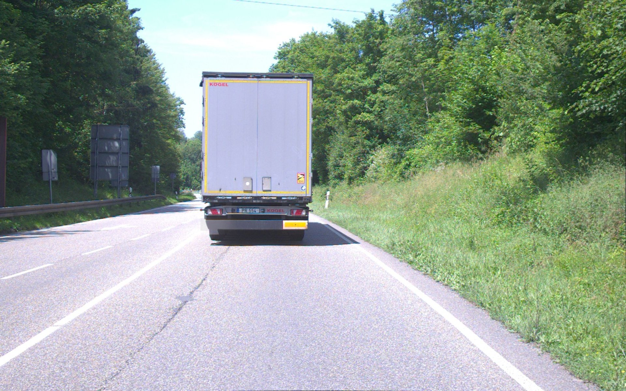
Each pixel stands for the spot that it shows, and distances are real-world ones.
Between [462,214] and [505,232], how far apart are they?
8.66 meters

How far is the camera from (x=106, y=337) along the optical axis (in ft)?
34.7

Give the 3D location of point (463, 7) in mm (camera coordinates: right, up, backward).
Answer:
(8115, 9773, -59478)

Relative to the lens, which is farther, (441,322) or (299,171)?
(299,171)

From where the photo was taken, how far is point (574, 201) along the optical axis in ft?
64.8

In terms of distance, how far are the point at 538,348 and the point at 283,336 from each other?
7.90 feet

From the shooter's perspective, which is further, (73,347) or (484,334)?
(484,334)

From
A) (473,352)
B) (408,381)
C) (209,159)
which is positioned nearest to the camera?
(408,381)

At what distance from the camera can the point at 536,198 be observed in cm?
2249

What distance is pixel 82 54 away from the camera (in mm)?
56994

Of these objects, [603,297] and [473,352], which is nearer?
[473,352]

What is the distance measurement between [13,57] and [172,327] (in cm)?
3145

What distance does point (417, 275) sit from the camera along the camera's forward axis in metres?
17.7

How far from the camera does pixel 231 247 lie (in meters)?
24.6

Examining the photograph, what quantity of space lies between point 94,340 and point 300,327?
6.70 feet

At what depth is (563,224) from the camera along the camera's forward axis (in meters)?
19.7

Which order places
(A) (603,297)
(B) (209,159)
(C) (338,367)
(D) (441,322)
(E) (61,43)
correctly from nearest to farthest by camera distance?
(C) (338,367) → (D) (441,322) → (A) (603,297) → (B) (209,159) → (E) (61,43)

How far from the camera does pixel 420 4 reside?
6468cm

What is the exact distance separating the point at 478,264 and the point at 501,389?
1040 centimetres

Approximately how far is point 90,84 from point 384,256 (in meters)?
38.7

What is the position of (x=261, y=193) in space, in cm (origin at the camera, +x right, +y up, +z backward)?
(-111, -3, -2523)

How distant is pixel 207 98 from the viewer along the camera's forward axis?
24.8 m

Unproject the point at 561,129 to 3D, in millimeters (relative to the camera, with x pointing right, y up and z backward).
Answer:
(6156, 1524, -27432)
